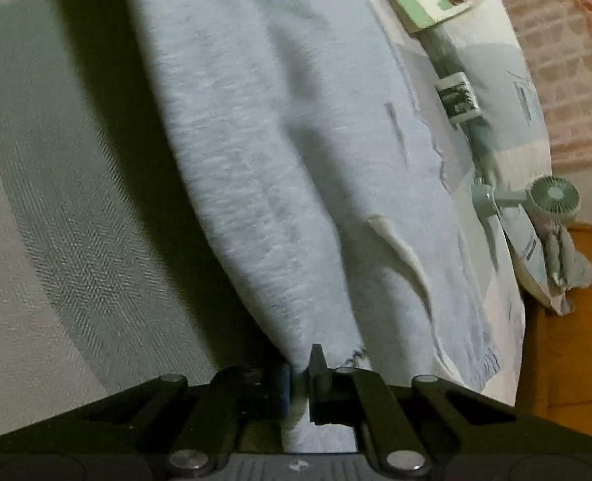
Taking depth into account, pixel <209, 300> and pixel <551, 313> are 1.058 m apart.
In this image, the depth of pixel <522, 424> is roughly 0.057 m.
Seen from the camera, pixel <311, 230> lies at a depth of 0.176 m.
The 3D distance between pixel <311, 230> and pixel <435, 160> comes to 0.314 m.
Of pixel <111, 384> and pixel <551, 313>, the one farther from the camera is pixel <551, 313>.
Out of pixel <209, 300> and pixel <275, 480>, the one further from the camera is pixel <209, 300>.
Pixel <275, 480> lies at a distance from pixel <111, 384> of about 0.089 m.
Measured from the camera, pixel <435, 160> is 0.426 m away.
